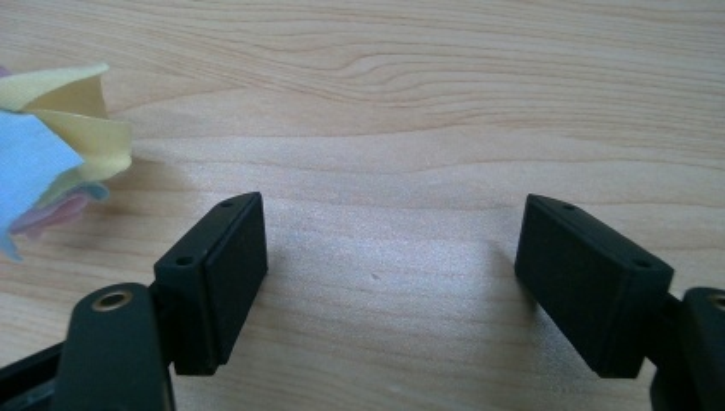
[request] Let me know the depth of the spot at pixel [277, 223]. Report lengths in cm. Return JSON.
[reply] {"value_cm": 10.8}
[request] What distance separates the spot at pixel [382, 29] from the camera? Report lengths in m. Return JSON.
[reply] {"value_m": 0.149}
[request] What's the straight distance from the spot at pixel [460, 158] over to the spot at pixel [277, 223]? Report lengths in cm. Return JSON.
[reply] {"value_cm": 6.1}
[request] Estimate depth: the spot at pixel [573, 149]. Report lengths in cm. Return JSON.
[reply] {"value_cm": 12.1}
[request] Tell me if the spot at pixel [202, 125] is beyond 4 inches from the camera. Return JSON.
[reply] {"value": true}
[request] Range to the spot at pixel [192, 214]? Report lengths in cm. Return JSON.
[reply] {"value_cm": 11.0}
